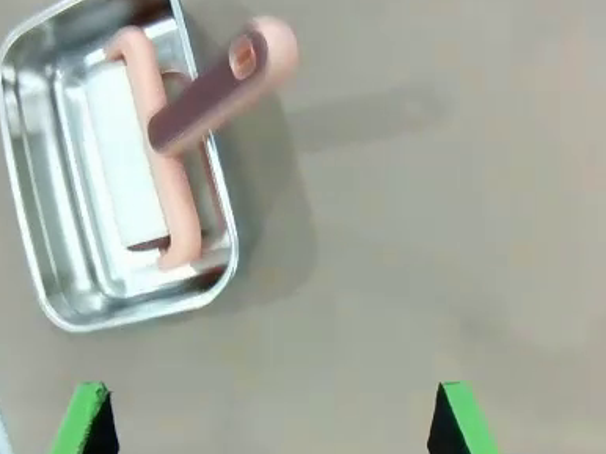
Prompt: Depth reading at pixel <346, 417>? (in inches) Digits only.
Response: 12.6

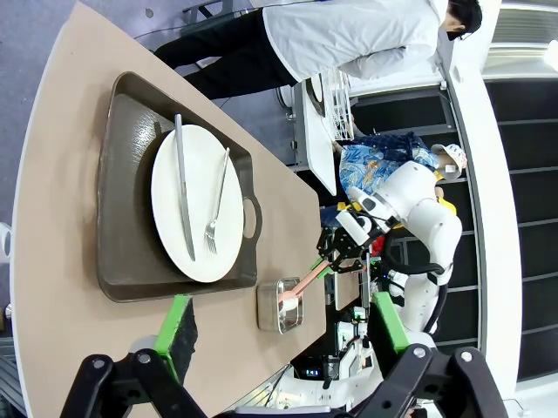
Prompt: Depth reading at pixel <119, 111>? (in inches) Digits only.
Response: 14.4

